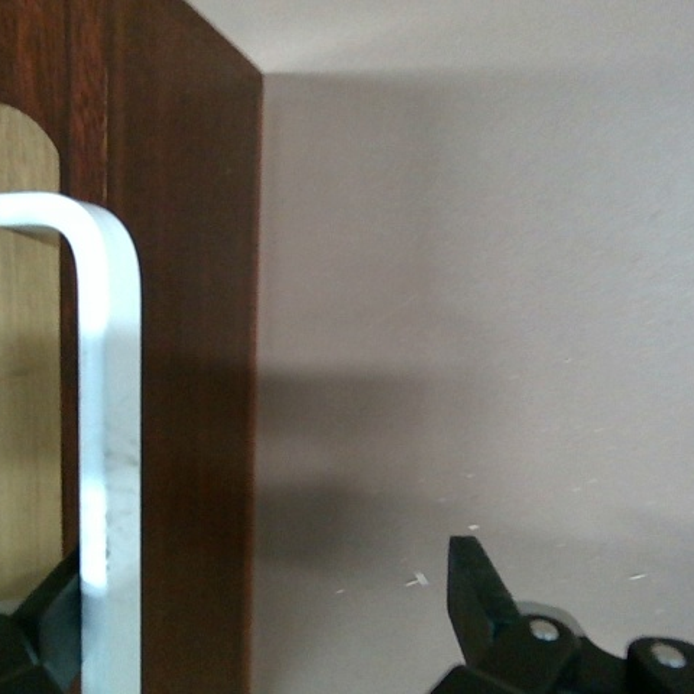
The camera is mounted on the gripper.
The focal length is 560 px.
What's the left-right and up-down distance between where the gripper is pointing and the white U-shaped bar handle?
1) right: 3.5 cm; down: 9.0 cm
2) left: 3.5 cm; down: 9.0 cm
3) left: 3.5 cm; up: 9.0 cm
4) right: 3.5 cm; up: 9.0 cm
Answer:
3
